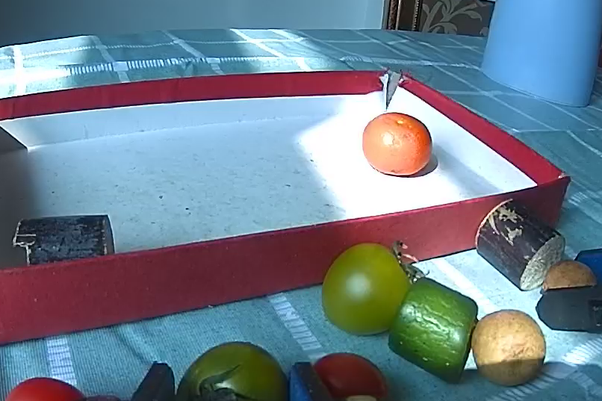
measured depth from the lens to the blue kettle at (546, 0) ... 51.8 centimetres
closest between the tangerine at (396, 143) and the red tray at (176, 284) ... the red tray
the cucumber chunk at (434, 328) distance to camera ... 18.3 centimetres
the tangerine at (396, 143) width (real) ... 4.4 centimetres
